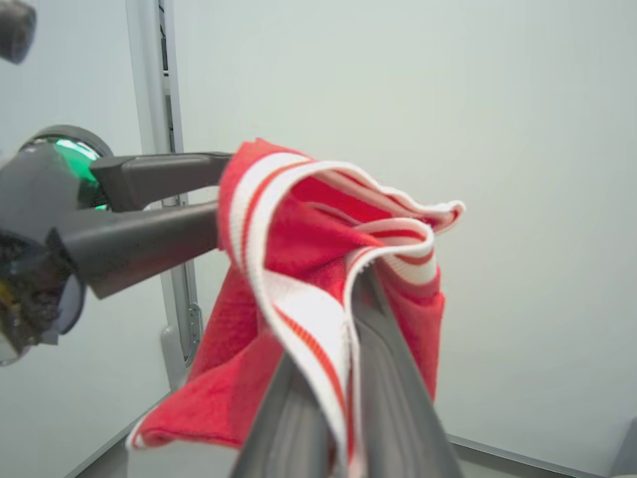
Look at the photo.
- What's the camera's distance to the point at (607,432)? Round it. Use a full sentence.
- The range from the camera to the point at (607,432) is 54 cm.
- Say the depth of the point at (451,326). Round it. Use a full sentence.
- The depth of the point at (451,326) is 61 cm.
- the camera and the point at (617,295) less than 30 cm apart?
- No
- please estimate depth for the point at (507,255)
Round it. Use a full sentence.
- The estimated depth of the point at (507,255) from the camera is 54 cm.
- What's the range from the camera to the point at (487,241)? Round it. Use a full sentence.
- The point at (487,241) appears at a camera distance of 55 cm.
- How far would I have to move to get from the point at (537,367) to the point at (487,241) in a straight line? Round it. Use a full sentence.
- Measured in 3D, the distance from the point at (537,367) to the point at (487,241) is 25 cm.
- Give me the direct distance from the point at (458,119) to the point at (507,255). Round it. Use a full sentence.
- From the point at (458,119) to the point at (507,255) it is 25 cm.
